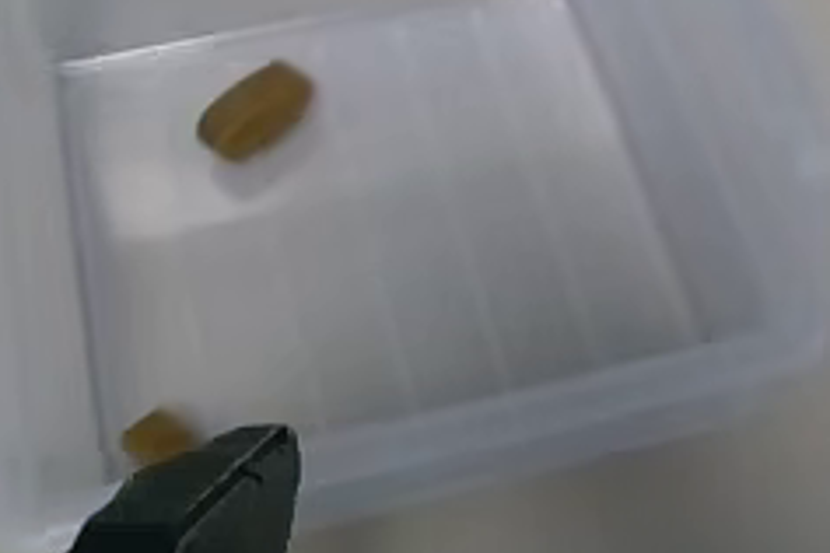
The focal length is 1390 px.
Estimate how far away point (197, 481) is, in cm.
11.0
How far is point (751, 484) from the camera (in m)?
0.174
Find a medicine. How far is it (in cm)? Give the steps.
Position in the image: (260, 113)
Edge pixels: (210, 148), (305, 76)
Size in the image = √((305 − 210)² + (148 − 76)²) = 119 px
Real size ≈ 1.7 cm
Depth = focal length × real size / size in the image = 1390 × 1.7 / 119 = 19.9 cm
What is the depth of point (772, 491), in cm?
17.3
